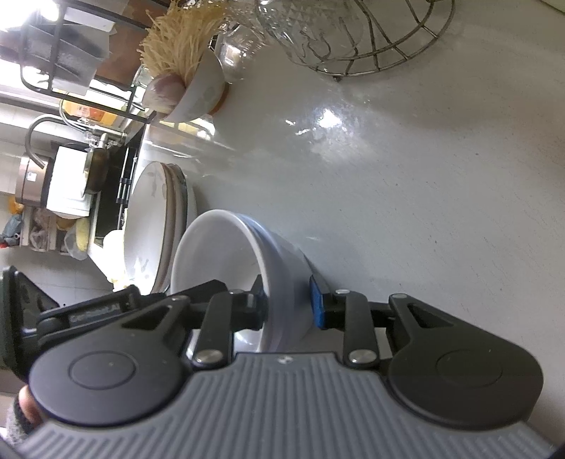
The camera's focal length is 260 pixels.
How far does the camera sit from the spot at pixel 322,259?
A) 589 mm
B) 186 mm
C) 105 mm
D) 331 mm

B) 186 mm

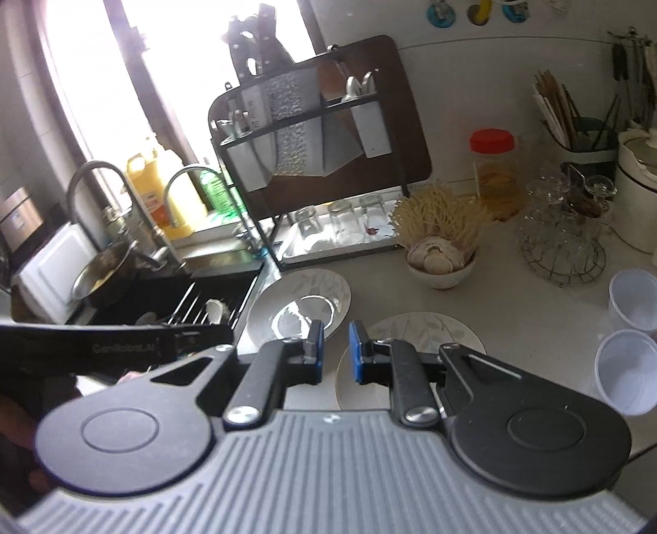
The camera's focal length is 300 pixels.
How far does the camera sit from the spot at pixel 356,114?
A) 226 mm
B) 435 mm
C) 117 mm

B) 435 mm

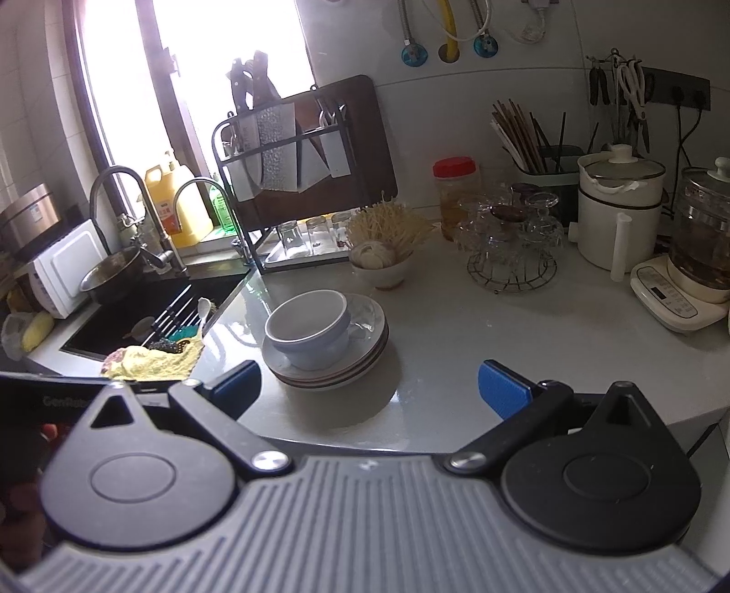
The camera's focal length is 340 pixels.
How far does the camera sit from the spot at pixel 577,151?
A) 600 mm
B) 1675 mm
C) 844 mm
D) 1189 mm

A) 600 mm

